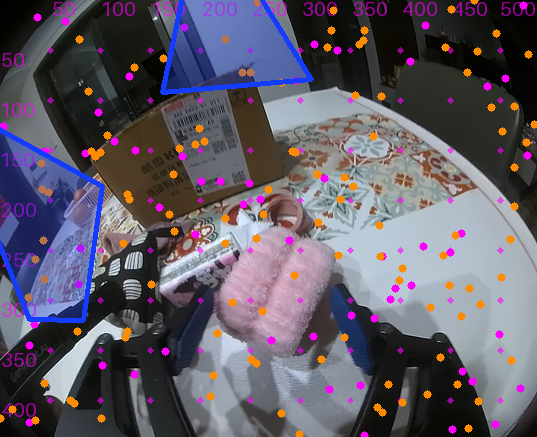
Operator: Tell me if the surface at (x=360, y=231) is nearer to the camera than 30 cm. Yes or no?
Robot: Yes.
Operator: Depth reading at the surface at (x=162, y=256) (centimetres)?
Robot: Roughly 23.2 cm.
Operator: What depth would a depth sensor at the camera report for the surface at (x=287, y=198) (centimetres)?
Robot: Roughly 21.2 cm.
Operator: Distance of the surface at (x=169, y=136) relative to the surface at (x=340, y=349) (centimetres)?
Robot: Roughly 25.8 cm.
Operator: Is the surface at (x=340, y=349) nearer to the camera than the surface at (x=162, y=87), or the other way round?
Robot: The surface at (x=340, y=349).
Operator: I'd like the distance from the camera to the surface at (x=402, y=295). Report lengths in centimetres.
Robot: Roughly 13.2 cm.
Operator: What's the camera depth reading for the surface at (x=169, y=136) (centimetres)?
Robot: Roughly 19.3 cm.
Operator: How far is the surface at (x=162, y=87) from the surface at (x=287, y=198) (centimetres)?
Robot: Roughly 397.0 cm.
